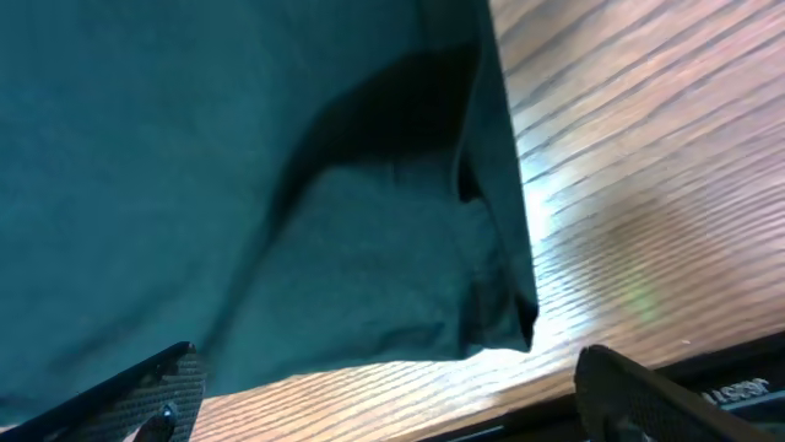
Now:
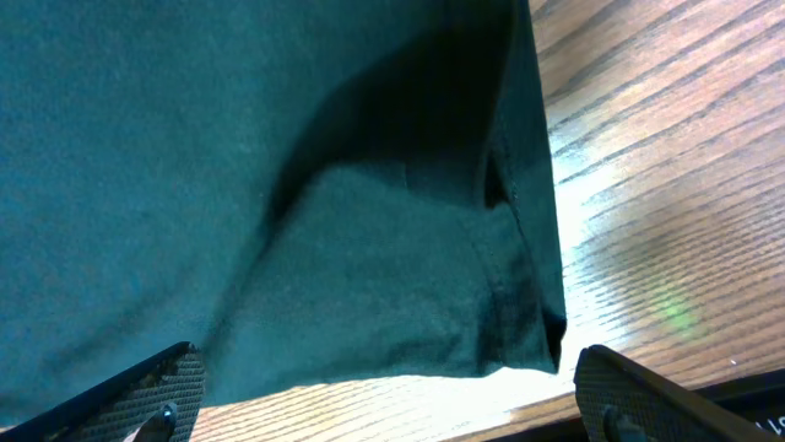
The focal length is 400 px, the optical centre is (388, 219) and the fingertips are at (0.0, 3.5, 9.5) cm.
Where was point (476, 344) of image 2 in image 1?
[458, 329]
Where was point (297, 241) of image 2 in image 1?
[297, 237]
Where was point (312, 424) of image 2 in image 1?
[306, 414]
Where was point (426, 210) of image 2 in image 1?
[411, 207]
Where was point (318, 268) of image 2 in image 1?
[316, 262]
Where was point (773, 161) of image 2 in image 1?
[703, 162]
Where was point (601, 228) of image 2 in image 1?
[565, 222]
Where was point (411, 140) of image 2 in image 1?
[396, 146]
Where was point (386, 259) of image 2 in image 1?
[377, 252]
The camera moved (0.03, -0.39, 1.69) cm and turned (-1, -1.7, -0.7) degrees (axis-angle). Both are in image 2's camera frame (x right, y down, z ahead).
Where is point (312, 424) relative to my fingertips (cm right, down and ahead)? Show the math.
Match in image 1: (306, 414)
Lens distortion: small
Corrected for the turn = (306, 414) rotated by (1, 1.7, 0.7) degrees = (317, 403)
Disparity in y = 403 - 424 = -21 px
Pixels from centre = 403 - 219 = 184 px
Depth = (focal length * move down - pixels from centre * move ahead) / disparity = (400 * (-0.39) - 184 * 1.69) / (-21) = (-156 - 310.96) / (-21) = -466.96 / (-21) = 22.2 cm
Right of the camera = (x - centre x) * depth / focal length = (312 - 388) * 22.2 / 400 = -4.2 cm
Down from the camera = (y - centre y) * depth / focal length = (424 - 219) * 22.2 / 400 = 11.4 cm
Offset = (right, down, depth) - fingertips = (-4.2, 11.4, 22.2) - (0.0, 3.5, 9.5) = (-4.2, 7.9, 12.7) cm
Would the fingertips close on that exact spot? no
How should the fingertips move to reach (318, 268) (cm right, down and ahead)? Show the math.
Match in image 1: (316, 262)
Lens distortion: small
Corrected for the turn = (316, 262) rotated by (1, 1.7, 0.7) degrees = (328, 254)
Disparity in y = 254 - 268 = -14 px
Pixels from centre = 254 - 219 = 35 px
Depth = (focal length * move down - pixels from centre * move ahead) / disparity = (400 * (-0.39) - 35 * 1.69) / (-14) = (-156 - 59.15) / (-14) = -215.15 / (-14) = 15.4 cm
Right of the camera = (x - centre x) * depth / focal length = (318 - 388) * 15.4 / 400 = -2.7 cm
Down from the camera = (y - centre y) * depth / focal length = (268 - 219) * 15.4 / 400 = 1.9 cm
Offset = (right, down, depth) - fingertips = (-2.7, 1.9, 15.4) - (0.0, 3.5, 9.5) = (-2.7, -1.6, 5.9) cm
Would the fingertips close on that exact spot? no
